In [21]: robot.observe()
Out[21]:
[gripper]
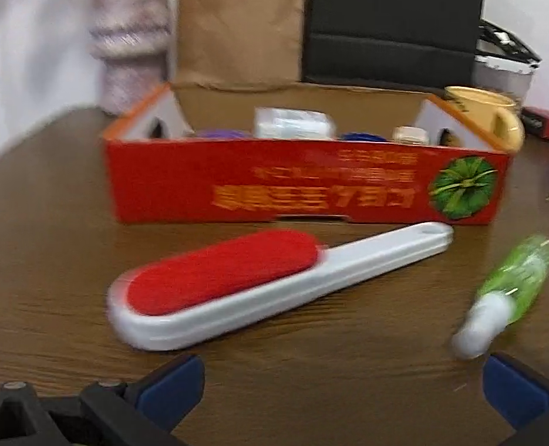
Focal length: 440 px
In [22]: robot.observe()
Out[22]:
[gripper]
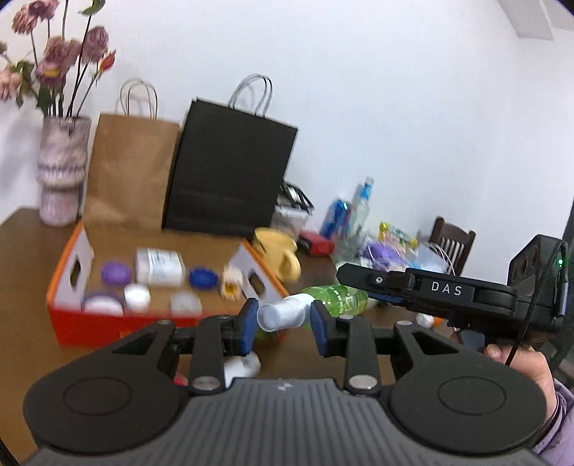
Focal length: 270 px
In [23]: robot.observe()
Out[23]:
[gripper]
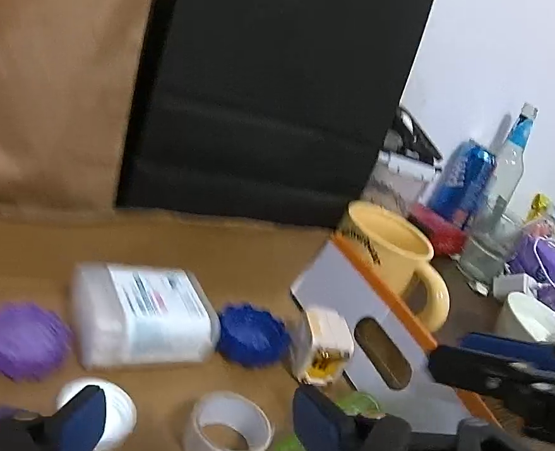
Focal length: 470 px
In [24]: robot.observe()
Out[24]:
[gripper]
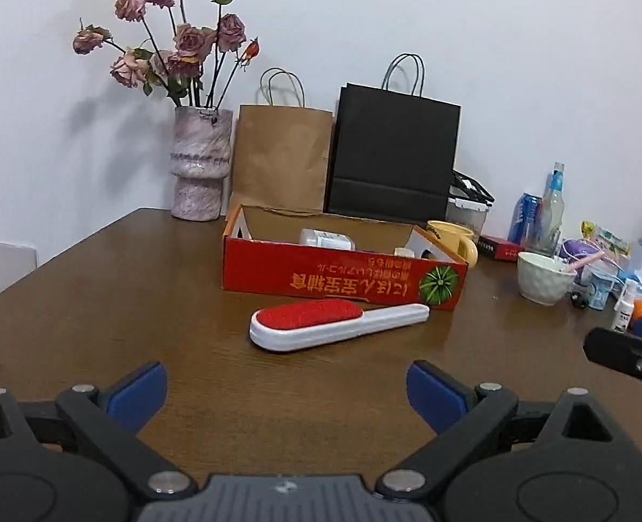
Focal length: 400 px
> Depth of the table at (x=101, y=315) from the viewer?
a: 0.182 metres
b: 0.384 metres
b
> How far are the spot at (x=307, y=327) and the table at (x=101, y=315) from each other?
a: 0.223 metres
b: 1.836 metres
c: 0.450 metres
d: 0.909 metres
a
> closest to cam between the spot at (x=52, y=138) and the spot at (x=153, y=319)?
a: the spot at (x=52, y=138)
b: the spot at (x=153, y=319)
b
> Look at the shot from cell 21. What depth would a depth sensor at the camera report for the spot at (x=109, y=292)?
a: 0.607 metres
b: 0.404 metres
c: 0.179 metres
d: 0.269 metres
d
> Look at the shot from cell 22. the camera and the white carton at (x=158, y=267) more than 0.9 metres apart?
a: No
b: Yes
a
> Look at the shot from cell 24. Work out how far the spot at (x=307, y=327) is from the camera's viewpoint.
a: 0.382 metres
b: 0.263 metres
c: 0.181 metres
a
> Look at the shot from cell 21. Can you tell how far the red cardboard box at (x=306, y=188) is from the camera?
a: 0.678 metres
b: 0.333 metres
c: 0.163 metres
b
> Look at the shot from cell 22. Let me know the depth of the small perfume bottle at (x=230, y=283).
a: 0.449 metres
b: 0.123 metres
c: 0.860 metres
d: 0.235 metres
a
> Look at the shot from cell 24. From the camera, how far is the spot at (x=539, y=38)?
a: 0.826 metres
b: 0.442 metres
a
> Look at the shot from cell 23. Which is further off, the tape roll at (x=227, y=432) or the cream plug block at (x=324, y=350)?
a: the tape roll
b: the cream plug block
b
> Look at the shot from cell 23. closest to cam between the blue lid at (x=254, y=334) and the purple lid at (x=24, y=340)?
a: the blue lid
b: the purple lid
b
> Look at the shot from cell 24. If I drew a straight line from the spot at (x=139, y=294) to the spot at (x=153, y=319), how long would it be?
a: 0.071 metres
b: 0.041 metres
a
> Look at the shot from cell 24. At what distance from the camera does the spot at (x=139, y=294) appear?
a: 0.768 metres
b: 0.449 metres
b
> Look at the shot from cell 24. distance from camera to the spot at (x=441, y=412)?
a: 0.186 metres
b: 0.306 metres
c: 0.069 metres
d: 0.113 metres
d
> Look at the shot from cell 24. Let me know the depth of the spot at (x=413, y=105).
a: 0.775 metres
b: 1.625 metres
a
